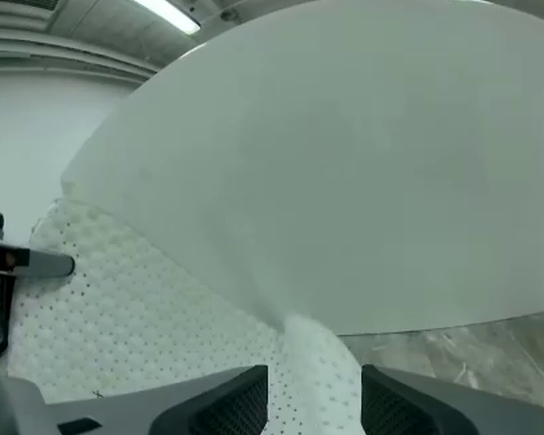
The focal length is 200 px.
- Guess how far the surface at (x=372, y=226) is from the lens.
a) 25.6 cm
b) 47.8 cm
c) 89.3 cm
d) 13.7 cm
- a
- Depth reading at the surface at (x=296, y=84)?
a) 13.5 cm
b) 26.4 cm
c) 6.9 cm
d) 51.9 cm
- b
- Checking: how far is the surface at (x=408, y=315) from my camera right now?
a) 25.2 cm
b) 46.1 cm
c) 84.5 cm
- a
- depth of the surface at (x=378, y=346)
a) 8.9 cm
b) 44.8 cm
c) 15.2 cm
d) 26.1 cm
- d
- The surface at (x=388, y=194) — depth?
a) 7.7 cm
b) 11.3 cm
c) 24.1 cm
d) 16.5 cm
- c
- How far does the surface at (x=476, y=271) lie from the point of view of this shot?
a) 13.0 cm
b) 20.0 cm
- b
- How far from the camera would you say the surface at (x=319, y=263) is?
a) 13.5 cm
b) 2.8 cm
c) 6.2 cm
d) 29.6 cm
- d
- Measure the straight-line distance from the surface at (x=388, y=194) to the surface at (x=319, y=263).
a) 8.2 cm
b) 25.0 cm
c) 14.3 cm
- c
